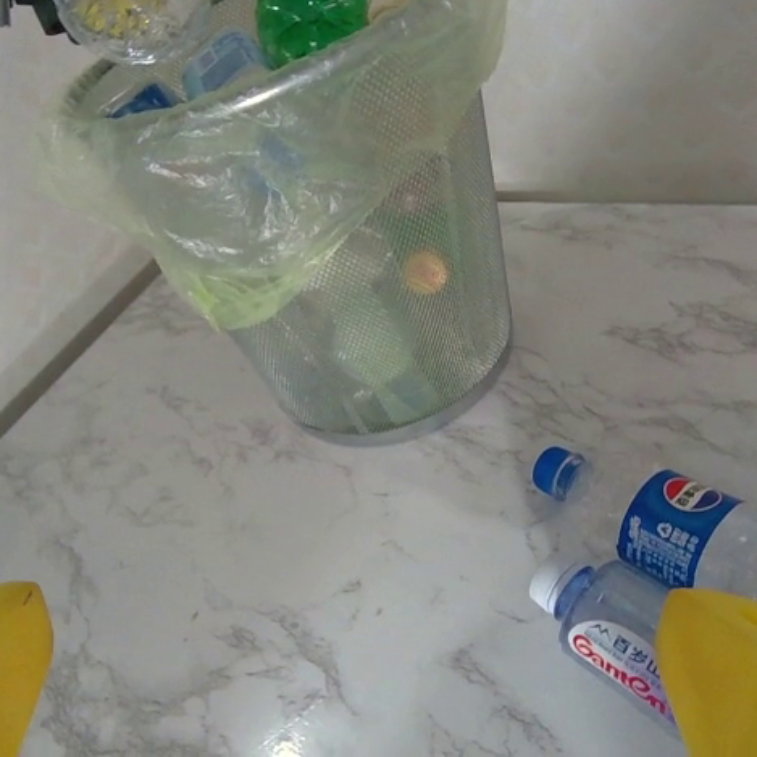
> Which way, right or left, is the correct direction to pan the camera to centre the blue cap at x=556, y=465?
right
> Would pushing the red-lettered bottle at x=606, y=607 toward the gripper mean moving it rightward in the camera's view?
no
> Starting from the centre of the picture, which direction leads toward the red-lettered bottle at x=606, y=607, right or left?
right
